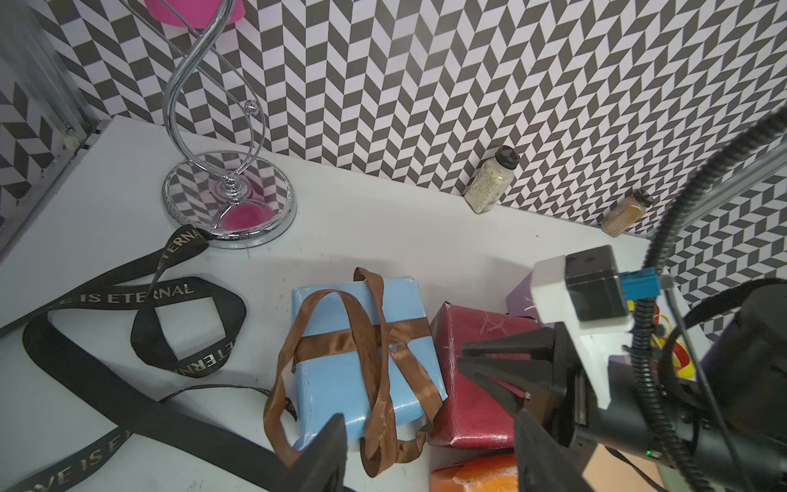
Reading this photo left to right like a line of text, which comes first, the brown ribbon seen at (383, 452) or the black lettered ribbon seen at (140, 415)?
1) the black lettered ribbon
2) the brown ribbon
1) the black lettered ribbon
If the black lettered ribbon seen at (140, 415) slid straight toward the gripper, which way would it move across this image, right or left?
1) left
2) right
2) right
